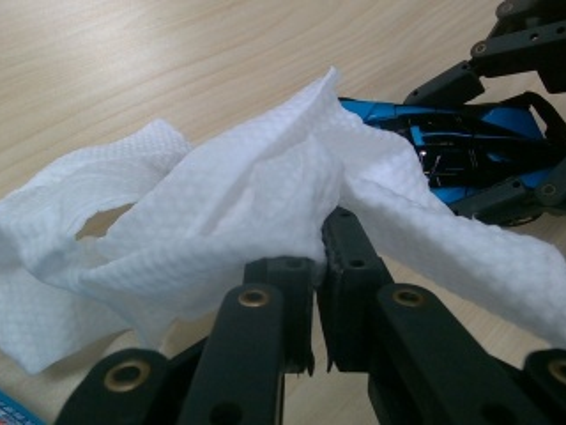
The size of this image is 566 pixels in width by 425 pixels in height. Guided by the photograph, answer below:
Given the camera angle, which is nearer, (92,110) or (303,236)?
(303,236)

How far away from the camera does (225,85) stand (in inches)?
9.16

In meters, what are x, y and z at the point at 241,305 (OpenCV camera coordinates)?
(-0.008, 0.017, 0.070)

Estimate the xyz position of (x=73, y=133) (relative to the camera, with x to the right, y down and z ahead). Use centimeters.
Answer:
(-11.2, -4.2, 20.1)

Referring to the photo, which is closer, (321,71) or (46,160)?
(46,160)

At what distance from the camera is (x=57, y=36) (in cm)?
23.5

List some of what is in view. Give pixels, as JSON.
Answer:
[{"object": "white wipe", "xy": [252, 213]}]

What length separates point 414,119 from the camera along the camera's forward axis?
0.652 ft

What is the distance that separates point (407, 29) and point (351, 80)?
3.08 inches

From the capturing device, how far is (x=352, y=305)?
7.7 centimetres

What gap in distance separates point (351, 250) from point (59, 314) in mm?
118

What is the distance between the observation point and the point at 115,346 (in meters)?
0.154

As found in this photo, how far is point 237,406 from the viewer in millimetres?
48

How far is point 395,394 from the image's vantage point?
0.225ft

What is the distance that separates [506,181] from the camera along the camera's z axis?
0.185m

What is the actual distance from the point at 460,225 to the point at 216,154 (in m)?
0.069

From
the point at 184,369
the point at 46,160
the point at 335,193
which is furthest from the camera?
the point at 46,160

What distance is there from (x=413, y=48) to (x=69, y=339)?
10.72 inches
